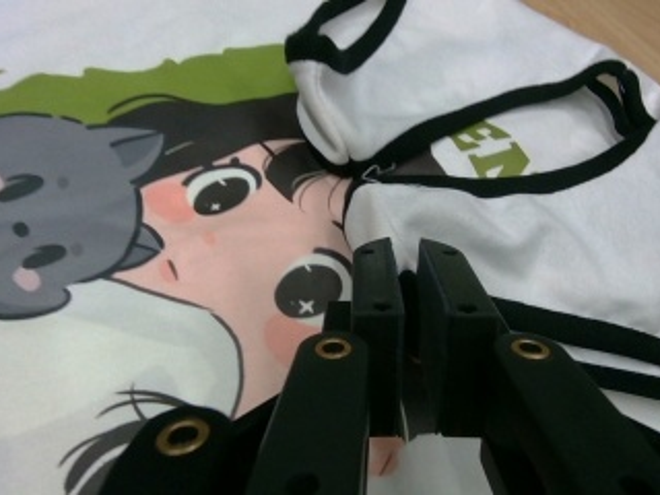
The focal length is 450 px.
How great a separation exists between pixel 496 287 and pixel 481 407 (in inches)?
2.28

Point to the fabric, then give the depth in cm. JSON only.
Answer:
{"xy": [588, 236], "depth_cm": 14.0}

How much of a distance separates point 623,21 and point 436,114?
18.1cm

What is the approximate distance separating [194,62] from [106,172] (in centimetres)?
6.0

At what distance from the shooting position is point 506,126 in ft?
0.590

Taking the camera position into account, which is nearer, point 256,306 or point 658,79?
point 256,306

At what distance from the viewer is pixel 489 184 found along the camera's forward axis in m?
0.156

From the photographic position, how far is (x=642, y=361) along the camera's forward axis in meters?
0.119

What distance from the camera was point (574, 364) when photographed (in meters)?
0.062

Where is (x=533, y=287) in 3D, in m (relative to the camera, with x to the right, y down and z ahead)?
(0.059, 0.012, 0.125)

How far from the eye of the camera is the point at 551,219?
14.3 cm

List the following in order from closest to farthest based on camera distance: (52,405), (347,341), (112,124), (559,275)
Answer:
(347,341)
(52,405)
(559,275)
(112,124)

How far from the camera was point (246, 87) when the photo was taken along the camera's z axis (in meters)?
0.171

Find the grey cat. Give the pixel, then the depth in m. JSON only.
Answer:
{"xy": [23, 213], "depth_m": 0.131}

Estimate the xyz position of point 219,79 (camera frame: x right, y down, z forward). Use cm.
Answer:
(-4.1, -6.3, 17.2)

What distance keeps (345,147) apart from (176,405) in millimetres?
84

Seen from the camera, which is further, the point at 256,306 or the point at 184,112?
the point at 184,112

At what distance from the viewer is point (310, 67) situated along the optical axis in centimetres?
12.3

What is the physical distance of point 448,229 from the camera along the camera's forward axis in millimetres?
131
